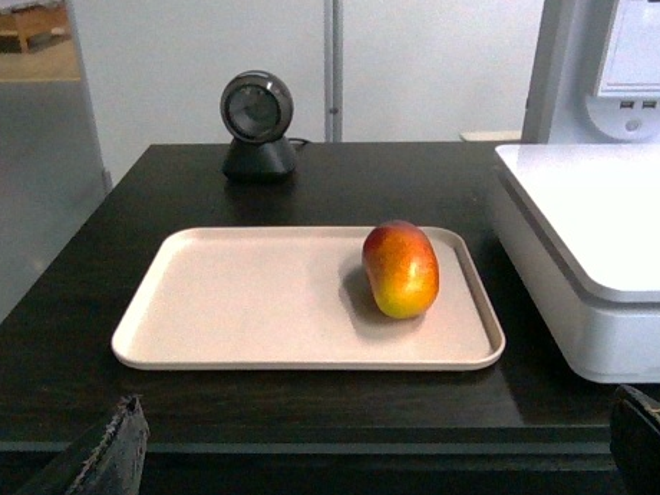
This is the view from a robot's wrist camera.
From the hand's current position, the mango at (398, 253) is to the right.
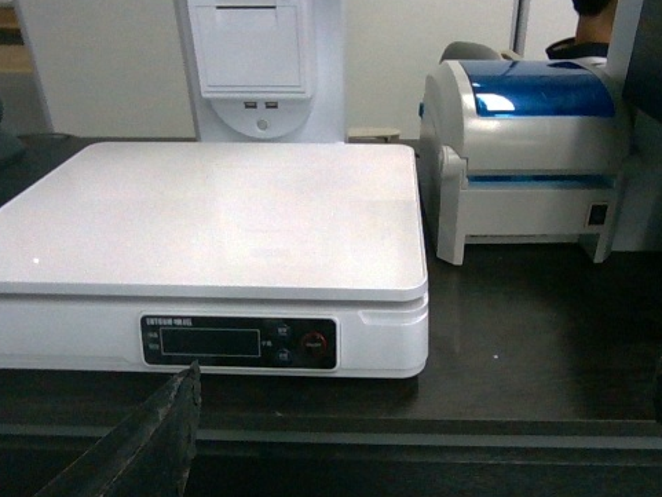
From the hand's current position, the white scale at (291, 291) is to the left.
